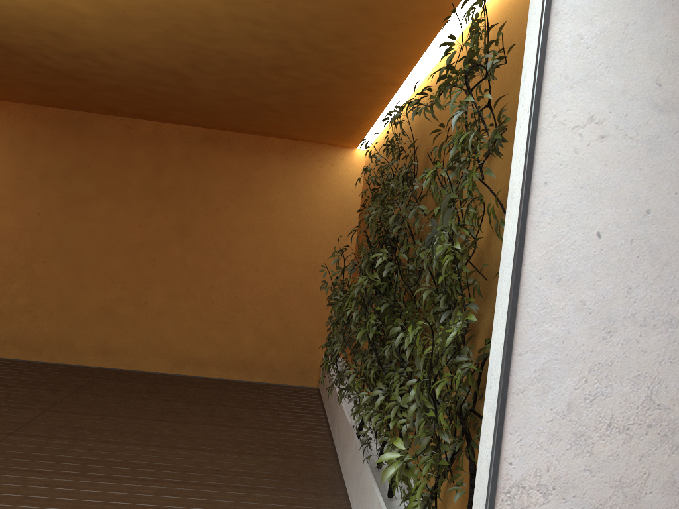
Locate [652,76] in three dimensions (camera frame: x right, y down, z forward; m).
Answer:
(0.87, -0.50, 1.64)

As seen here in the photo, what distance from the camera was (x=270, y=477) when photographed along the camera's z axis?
416cm

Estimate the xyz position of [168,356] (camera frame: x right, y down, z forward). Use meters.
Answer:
(-2.06, 1.23, 7.09)

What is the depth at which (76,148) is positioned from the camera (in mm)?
6988

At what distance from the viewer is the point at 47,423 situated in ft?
15.6

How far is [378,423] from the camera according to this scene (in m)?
2.87

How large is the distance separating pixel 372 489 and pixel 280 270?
4257 millimetres

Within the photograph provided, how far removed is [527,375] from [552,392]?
0.28 ft

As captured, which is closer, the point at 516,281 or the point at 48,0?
the point at 516,281

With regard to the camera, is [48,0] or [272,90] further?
[272,90]

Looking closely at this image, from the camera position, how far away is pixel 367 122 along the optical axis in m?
5.89

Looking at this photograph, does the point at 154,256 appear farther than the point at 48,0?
Yes

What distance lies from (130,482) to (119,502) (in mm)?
312

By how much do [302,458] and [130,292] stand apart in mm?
3480

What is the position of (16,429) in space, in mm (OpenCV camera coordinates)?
(-2495, 1349, 4539)

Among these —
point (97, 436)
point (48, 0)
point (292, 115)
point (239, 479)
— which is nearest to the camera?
point (48, 0)

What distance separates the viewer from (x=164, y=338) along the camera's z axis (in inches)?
279

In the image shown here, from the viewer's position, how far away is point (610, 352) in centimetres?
163

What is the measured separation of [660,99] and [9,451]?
4.41 m

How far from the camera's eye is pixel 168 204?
7.09 metres

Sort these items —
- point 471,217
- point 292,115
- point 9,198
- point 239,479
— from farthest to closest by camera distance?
point 9,198 > point 292,115 > point 239,479 > point 471,217

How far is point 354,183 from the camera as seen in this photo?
7308 mm

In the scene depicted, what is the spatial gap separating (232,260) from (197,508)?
3.93 m
